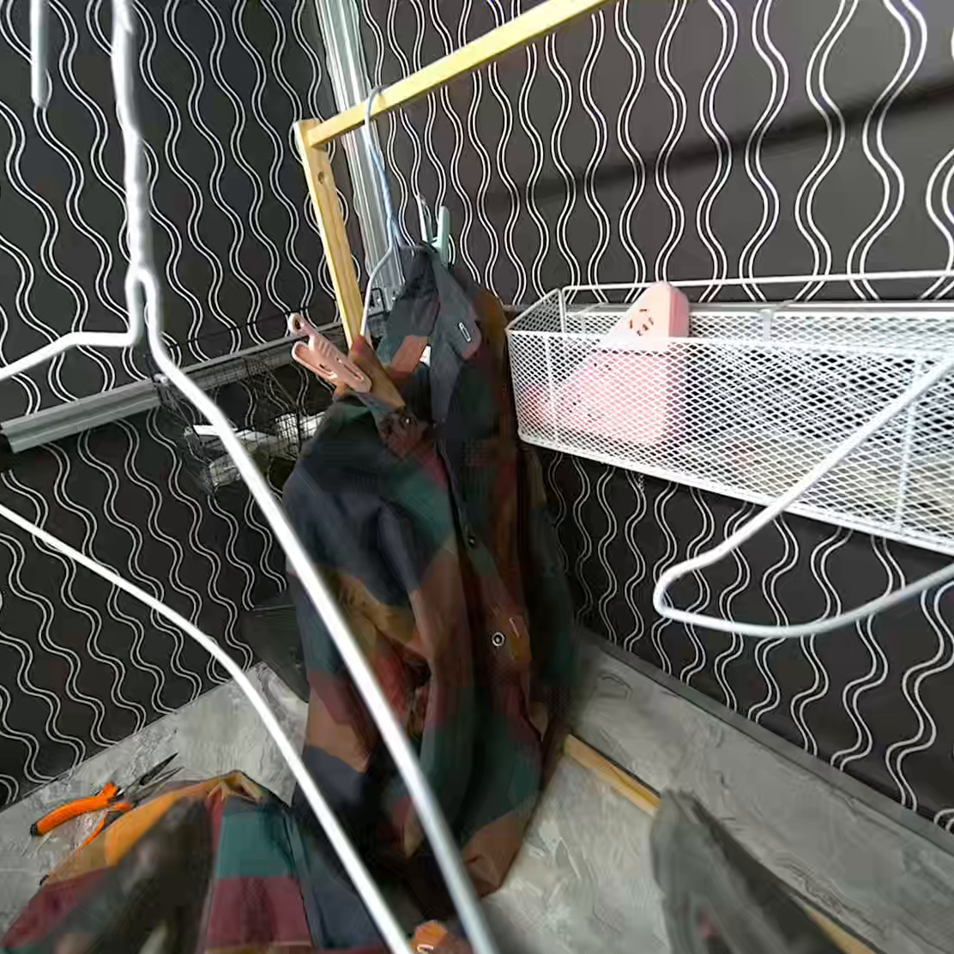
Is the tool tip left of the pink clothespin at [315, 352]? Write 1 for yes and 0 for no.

0

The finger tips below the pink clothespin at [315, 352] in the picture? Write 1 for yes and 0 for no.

1

